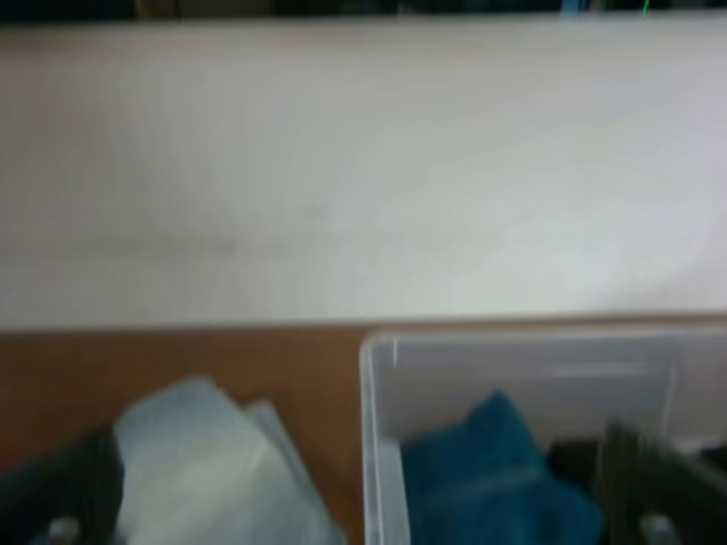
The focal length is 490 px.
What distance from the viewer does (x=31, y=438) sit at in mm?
514

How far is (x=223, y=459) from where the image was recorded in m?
0.421

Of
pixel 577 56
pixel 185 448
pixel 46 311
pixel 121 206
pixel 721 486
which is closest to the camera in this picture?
pixel 721 486

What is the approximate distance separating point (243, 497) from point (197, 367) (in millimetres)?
264

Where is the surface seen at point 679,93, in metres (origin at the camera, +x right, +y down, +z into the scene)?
(0.381, -0.217, 0.590)

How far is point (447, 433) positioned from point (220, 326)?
1.329ft

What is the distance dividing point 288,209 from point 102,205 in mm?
238

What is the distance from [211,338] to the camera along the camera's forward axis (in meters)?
0.679

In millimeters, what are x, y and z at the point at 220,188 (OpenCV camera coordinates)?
(-181, -106, 623)

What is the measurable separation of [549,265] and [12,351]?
0.742m

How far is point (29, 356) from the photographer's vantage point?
64.4cm

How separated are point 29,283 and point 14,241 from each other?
2.48 inches

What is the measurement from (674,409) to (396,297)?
0.357 metres

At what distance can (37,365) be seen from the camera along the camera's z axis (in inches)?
24.68

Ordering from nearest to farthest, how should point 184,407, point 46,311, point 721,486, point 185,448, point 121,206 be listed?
point 721,486, point 185,448, point 184,407, point 121,206, point 46,311

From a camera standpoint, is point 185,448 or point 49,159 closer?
point 185,448

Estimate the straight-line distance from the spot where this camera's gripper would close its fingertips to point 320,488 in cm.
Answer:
39.9

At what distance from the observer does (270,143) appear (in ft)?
1.972

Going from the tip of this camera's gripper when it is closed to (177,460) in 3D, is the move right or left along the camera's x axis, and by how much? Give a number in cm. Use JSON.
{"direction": "left", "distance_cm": 15.8}

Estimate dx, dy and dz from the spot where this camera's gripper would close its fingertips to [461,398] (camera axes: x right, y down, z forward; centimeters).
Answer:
(9.1, 8.2, 35.7)

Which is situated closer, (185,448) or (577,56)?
(185,448)

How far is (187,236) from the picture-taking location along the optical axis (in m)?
0.649

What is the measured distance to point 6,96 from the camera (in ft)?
1.855

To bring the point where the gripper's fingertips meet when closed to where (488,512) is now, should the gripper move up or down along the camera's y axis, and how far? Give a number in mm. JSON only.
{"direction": "down", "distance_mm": 138}

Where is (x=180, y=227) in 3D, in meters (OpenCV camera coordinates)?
(-0.239, -0.058, 0.643)

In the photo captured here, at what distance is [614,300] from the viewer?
716 mm

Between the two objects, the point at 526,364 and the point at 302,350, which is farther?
the point at 302,350
